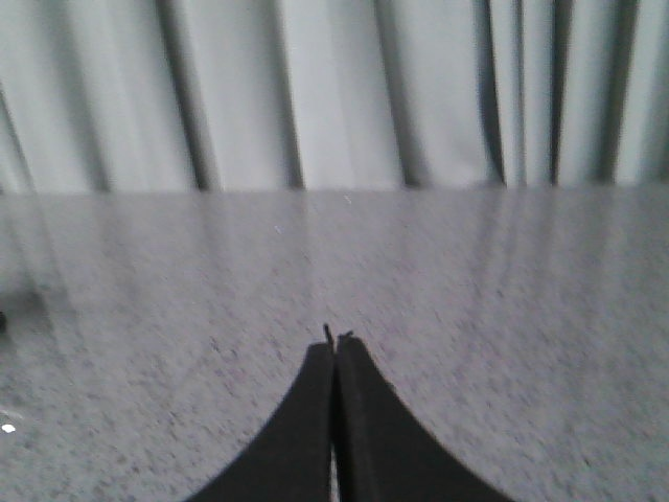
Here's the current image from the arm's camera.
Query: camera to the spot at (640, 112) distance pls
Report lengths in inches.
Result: 20.5 inches
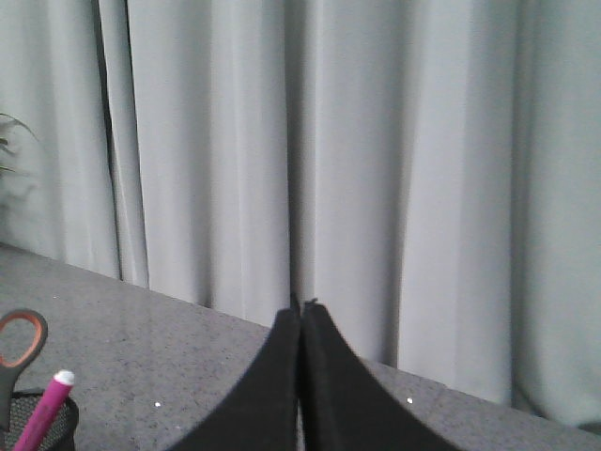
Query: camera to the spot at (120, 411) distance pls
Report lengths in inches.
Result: 18.7 inches
